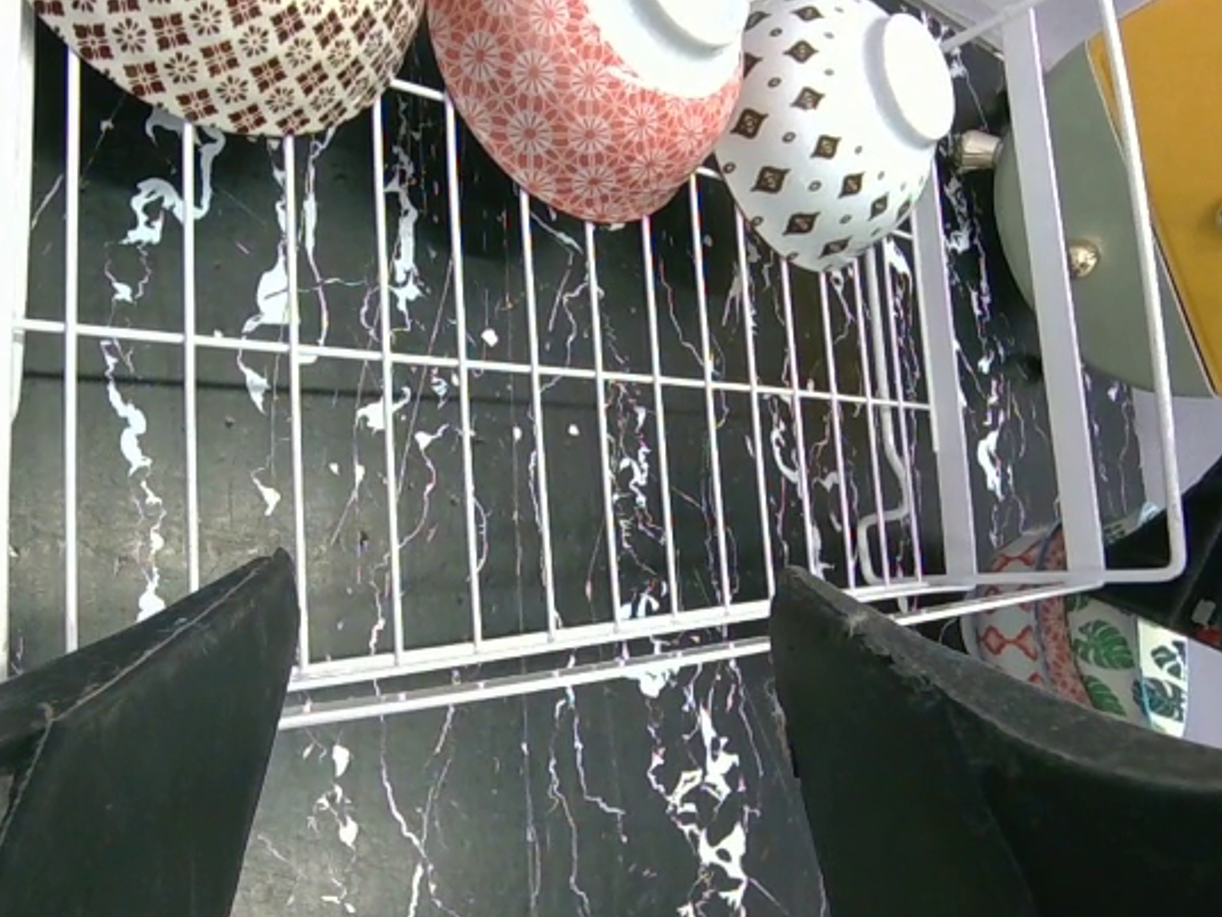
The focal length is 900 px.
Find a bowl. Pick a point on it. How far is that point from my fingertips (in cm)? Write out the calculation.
Where the fingertips would meet: at (528, 585), depth ≈ 14.9 cm
Bowl: at (249, 26), depth ≈ 20.0 cm
Forward = object depth − fingertip depth = 20.0 − 14.9 = 5.1 cm
Right of the fingertips ≈ -6.4 cm
Down from the fingertips ≈ -11.9 cm
Distance = √(forward² + right² + down²) = √(5.1² + (-6.4)² + (-11.9)²) = 14.4 cm
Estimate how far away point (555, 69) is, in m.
0.256
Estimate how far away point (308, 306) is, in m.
0.286
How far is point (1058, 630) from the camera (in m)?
0.434
